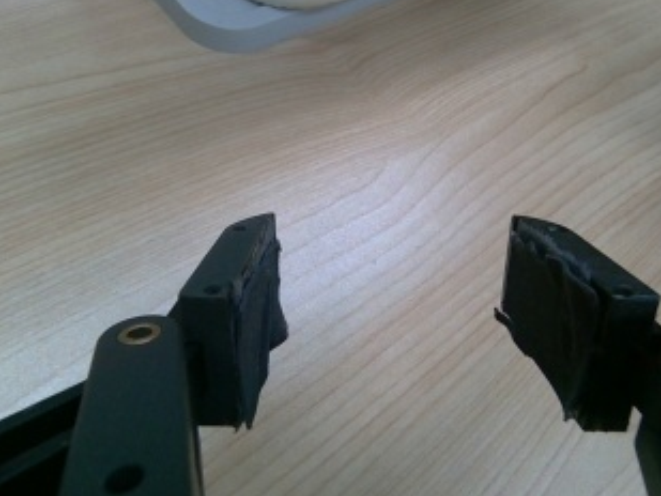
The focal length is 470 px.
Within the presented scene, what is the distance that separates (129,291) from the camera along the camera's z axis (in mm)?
144

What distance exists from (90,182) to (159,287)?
1.71 inches

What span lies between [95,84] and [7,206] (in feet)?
0.181

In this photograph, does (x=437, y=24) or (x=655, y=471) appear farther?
(x=437, y=24)

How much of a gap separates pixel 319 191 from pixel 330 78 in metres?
0.059

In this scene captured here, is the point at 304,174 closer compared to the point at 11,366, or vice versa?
the point at 11,366

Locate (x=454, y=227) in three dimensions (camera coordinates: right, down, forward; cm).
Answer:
(5.0, -0.8, 18.4)

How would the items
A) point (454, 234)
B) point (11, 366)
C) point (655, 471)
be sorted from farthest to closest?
1. point (454, 234)
2. point (11, 366)
3. point (655, 471)

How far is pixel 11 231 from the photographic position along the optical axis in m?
0.143

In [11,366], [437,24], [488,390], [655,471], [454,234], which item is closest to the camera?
[655,471]

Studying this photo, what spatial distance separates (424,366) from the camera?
0.157 meters

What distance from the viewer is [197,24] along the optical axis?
7.25 inches

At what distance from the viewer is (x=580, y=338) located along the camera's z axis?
0.246ft

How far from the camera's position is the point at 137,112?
17.1cm

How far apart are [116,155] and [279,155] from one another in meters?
0.057

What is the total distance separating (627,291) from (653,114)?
0.241 metres

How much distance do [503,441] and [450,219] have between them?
0.274 ft

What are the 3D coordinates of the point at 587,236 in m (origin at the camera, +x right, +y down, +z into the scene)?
(0.113, -0.005, 0.200)

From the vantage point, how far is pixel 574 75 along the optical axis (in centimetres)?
24.7

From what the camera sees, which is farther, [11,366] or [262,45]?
[262,45]

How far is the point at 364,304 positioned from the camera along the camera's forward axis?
0.527ft

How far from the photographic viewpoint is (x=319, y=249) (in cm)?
16.6

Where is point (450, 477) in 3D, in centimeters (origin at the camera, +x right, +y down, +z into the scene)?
(3.7, 7.2, 14.4)
